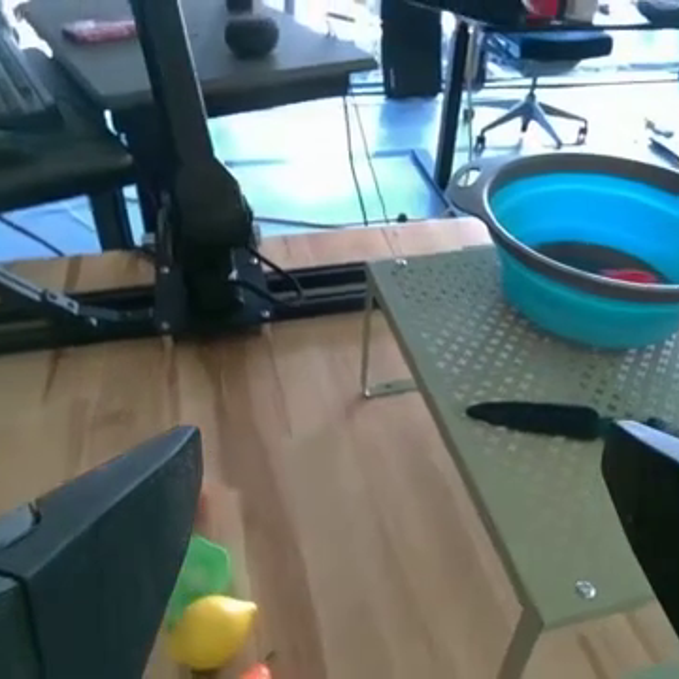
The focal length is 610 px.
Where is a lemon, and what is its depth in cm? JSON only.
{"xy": [214, 625], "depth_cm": 39.8}
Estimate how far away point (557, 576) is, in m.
0.310
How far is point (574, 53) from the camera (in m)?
2.796
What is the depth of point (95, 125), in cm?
94.0
